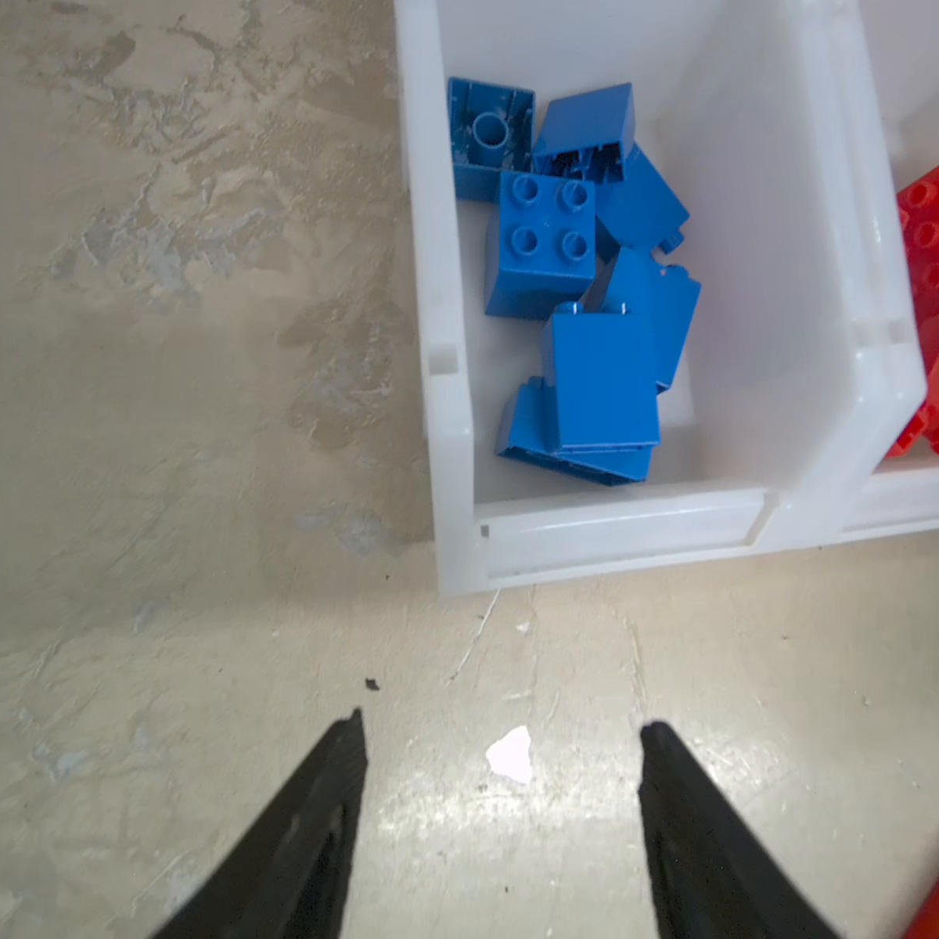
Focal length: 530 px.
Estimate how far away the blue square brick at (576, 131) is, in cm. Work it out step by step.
Real span ≈ 3.3 cm
Endpoints: (541, 130), (634, 134)
Span in the image = √((634 − 541)² + (134 − 130)²) = 93 px
Depth = focal length × real span ÷ span in the image = 530 × 3.3 ÷ 93 = 18.8 cm
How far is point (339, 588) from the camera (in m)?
0.19
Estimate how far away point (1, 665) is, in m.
0.17
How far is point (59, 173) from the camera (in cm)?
18.8
